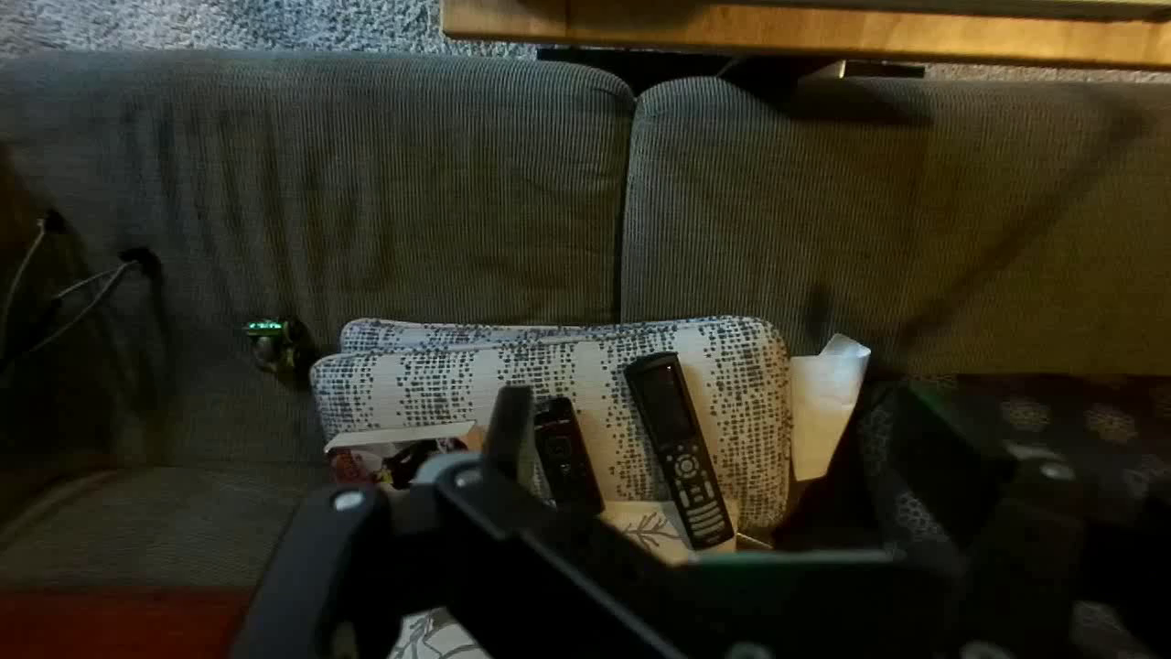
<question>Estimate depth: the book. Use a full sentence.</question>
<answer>From the viewpoint of this photo, the book is 76.8 centimetres away.</answer>
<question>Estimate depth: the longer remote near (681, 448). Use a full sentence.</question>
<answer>From the viewpoint of this photo, the longer remote near (681, 448) is 74.1 centimetres away.</answer>
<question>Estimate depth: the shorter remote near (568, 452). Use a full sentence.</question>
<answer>From the viewpoint of this photo, the shorter remote near (568, 452) is 74.8 centimetres away.</answer>
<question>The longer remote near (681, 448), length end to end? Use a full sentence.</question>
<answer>End to end, the longer remote near (681, 448) spans about 22.2 centimetres.</answer>
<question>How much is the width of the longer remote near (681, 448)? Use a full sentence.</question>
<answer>The breadth of the longer remote near (681, 448) is about 5.9 centimetres.</answer>
